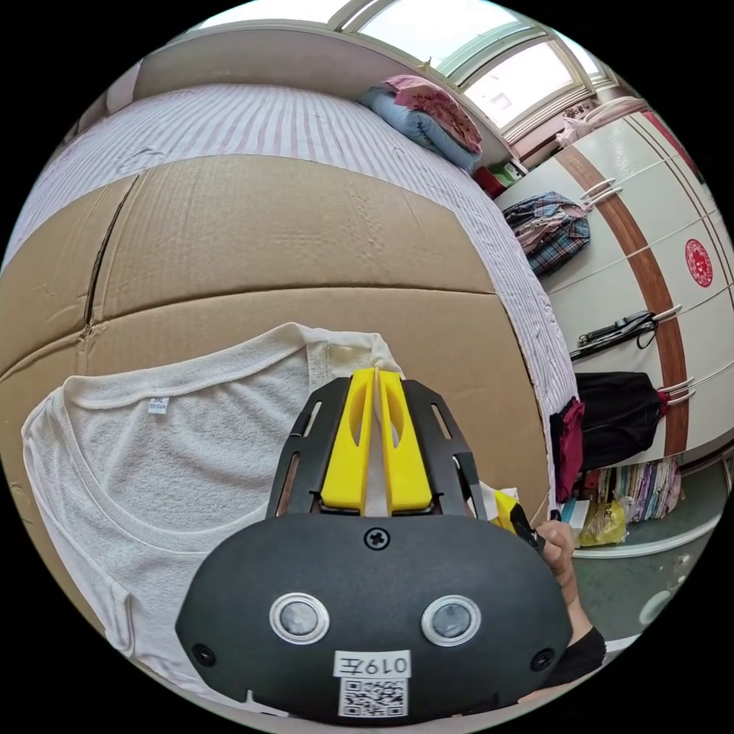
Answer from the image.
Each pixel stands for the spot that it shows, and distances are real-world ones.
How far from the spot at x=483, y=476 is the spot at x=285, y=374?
0.391 metres
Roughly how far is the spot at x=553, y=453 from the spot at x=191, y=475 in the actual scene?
1.062 metres
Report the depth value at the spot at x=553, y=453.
0.640 metres
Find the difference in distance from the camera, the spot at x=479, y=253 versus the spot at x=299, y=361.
0.368 metres
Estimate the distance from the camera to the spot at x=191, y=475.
0.155 metres
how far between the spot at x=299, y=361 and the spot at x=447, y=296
0.349 metres
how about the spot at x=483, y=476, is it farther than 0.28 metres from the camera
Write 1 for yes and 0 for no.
1
